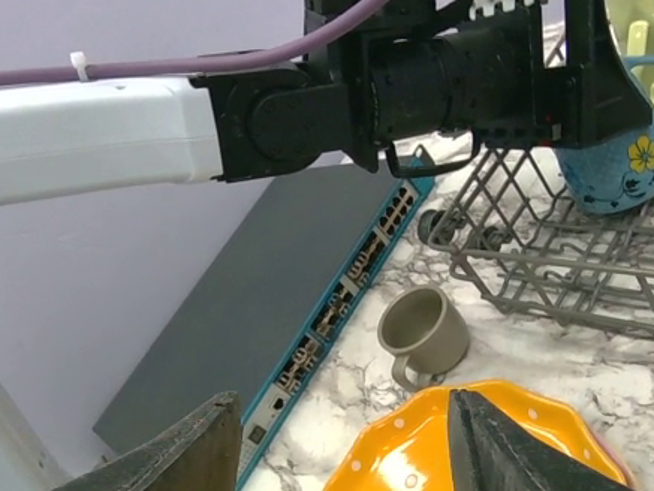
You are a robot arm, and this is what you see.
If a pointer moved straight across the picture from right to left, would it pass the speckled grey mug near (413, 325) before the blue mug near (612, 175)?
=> no
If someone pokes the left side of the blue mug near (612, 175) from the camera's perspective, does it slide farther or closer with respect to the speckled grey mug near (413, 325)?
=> farther
